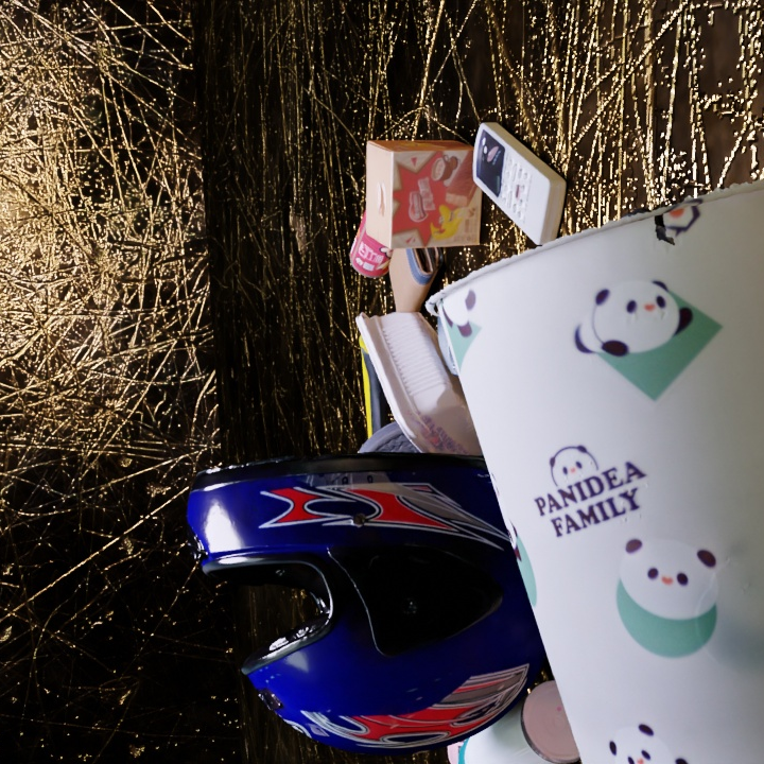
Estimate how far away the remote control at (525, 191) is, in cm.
83.8
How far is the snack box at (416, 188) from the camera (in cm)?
94.6
